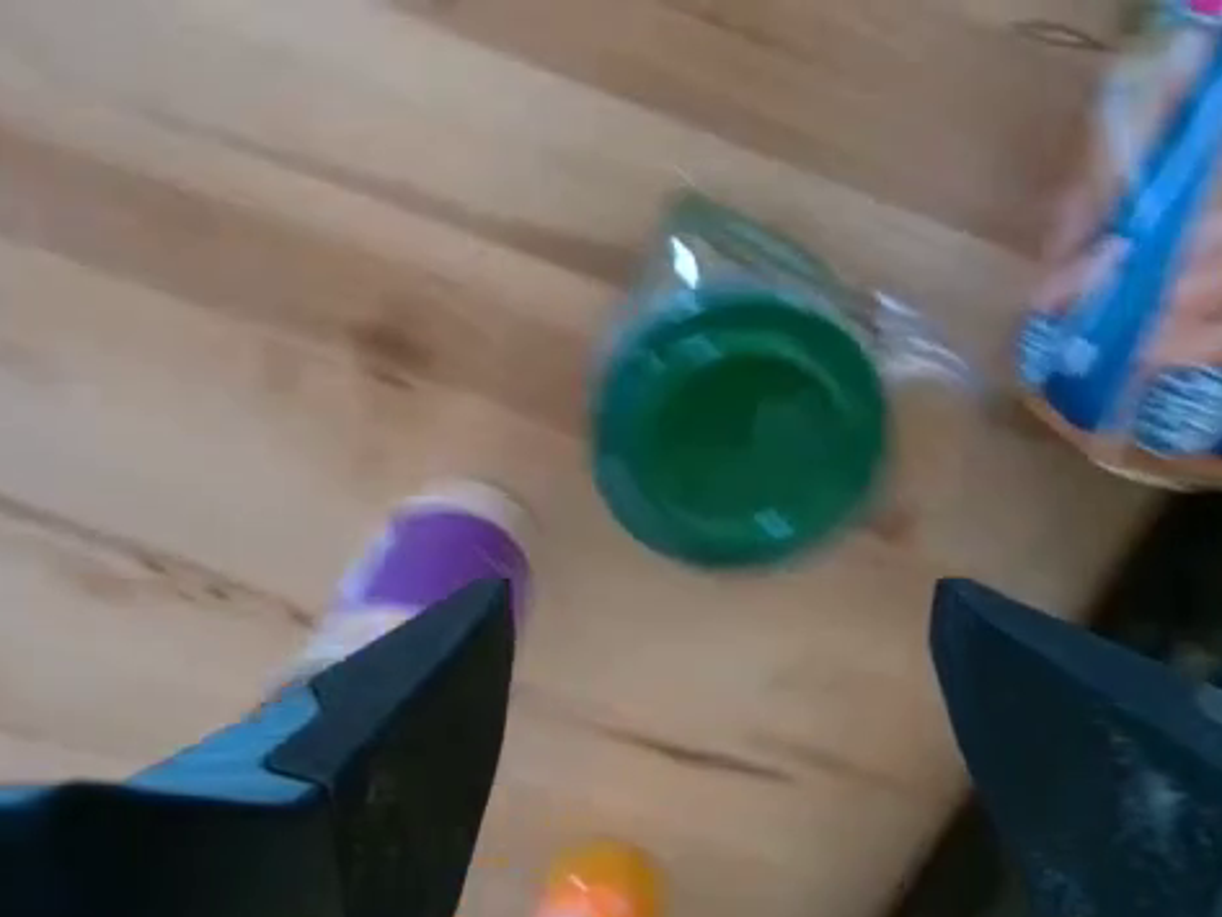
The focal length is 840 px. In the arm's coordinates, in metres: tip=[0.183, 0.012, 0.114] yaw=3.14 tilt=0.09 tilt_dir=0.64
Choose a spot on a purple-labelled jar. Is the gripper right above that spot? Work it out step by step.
Purple-labelled jar: pixel (435, 559)
Where the gripper would land: (723, 344)
Offset right in the image ≈ -0.068 m
Offset up in the image ≈ -0.041 m
Image right, in the arm's axes = (cos(yaw), sin(yaw)) = (cos(3.14), sin(3.14)) = (-1.000, 0.002)
Image up, in the arm's axes = (-sin(yaw), cos(yaw)) = (-0.002, -1.000)
Move = offset right × image right + offset up × image up = -0.068 × (-1.000, 0.002) + (-0.041) × (-0.002, -1.000) = (0.068, 0.041) m
Target = tip + move = (0.183, 0.012) + (0.068, 0.041) = (0.251, 0.053) m
Distance to move = √(0.068² + 0.041²) = 0.079 m
Lined up (within 0.02 m)? 0.079 ≥ 0.02, so no
